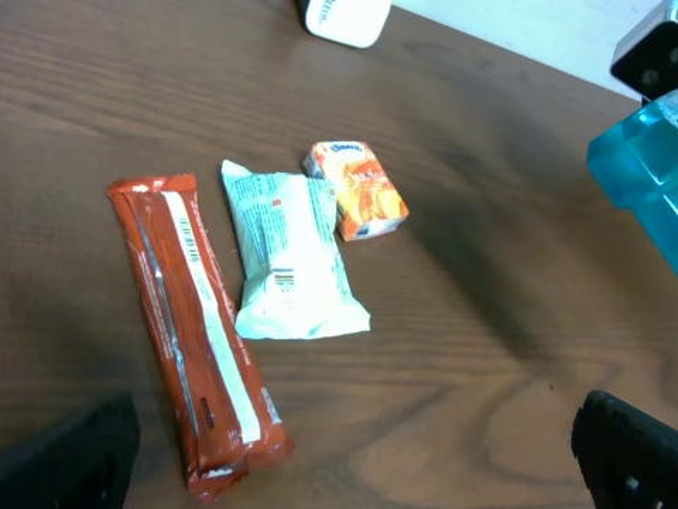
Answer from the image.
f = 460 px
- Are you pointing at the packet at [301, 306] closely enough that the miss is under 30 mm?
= Nope
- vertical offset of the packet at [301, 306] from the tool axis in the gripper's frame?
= 62 mm down
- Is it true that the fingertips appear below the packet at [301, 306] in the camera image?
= Yep
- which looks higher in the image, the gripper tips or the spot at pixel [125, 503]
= The gripper tips
